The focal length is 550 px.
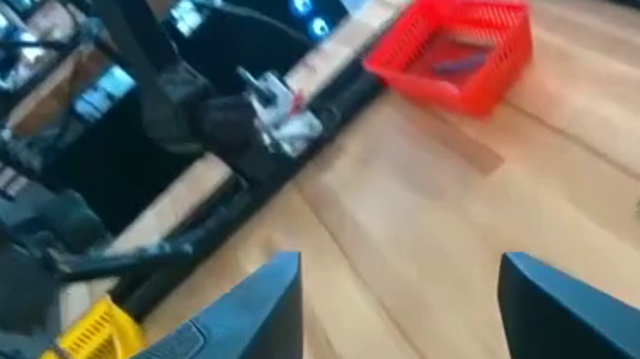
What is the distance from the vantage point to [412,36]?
0.608 meters

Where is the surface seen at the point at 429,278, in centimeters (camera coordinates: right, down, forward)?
(9.3, 8.3, 45.5)

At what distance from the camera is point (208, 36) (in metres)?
1.676

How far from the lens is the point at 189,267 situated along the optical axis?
659 mm

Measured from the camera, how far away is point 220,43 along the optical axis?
1.701 metres

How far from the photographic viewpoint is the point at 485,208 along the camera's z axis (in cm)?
46.0

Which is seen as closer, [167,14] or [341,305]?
[341,305]

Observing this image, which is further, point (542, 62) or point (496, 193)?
point (542, 62)

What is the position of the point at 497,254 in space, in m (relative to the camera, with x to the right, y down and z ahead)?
(0.142, 0.060, 0.428)

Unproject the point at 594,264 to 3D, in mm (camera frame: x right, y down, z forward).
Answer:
(196, 61, 376)

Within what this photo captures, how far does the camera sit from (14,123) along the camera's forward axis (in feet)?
5.320

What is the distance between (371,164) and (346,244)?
0.096 metres

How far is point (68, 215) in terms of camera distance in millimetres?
553

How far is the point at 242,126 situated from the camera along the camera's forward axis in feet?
1.960

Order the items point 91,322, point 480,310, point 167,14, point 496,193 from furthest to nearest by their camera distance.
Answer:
point 167,14, point 91,322, point 496,193, point 480,310

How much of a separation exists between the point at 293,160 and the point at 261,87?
0.149m

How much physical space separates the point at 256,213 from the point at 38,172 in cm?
130.3

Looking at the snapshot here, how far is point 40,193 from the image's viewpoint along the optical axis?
175.3 cm

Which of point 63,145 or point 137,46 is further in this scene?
point 63,145

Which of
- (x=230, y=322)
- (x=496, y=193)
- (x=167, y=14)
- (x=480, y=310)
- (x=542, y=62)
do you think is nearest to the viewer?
(x=230, y=322)

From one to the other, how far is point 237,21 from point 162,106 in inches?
48.65

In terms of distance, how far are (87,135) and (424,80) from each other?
1.381m

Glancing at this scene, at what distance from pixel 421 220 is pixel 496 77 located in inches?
5.87
